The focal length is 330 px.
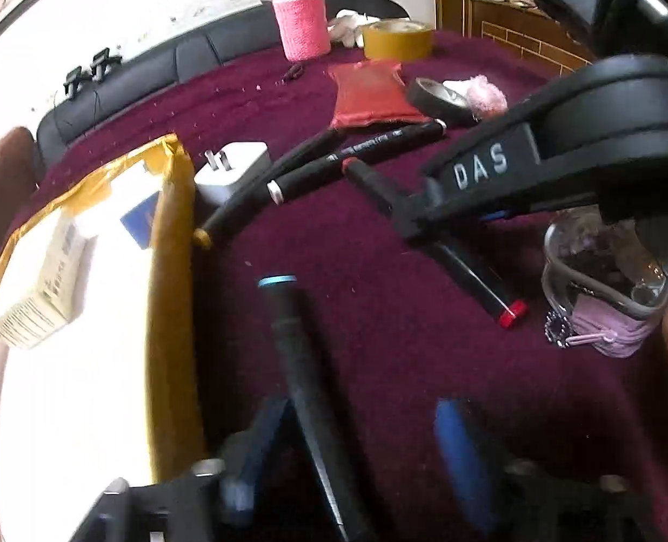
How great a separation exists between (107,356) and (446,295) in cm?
19.8

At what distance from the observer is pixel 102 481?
115 millimetres

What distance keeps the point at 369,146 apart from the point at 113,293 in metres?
0.21

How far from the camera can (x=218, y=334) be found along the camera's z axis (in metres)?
0.16

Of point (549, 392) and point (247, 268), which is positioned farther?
point (247, 268)

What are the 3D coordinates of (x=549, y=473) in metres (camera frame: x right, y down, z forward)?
(0.085, 0.078, 0.093)

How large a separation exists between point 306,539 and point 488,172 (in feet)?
0.45

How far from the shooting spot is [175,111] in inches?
17.47

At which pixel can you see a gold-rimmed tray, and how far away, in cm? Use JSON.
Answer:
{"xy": [171, 297], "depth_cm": 14.5}

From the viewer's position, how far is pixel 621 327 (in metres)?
0.10

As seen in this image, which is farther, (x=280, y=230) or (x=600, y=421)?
(x=280, y=230)

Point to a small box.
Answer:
[42, 287]

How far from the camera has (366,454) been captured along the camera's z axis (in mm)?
115

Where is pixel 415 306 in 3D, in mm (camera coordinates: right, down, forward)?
(39, 17, 155)

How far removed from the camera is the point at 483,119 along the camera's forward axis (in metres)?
0.24

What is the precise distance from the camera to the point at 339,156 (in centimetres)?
22.3

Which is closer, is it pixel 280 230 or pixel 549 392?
pixel 549 392

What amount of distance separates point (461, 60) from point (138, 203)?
471 mm

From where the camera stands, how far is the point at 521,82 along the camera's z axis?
0.34m
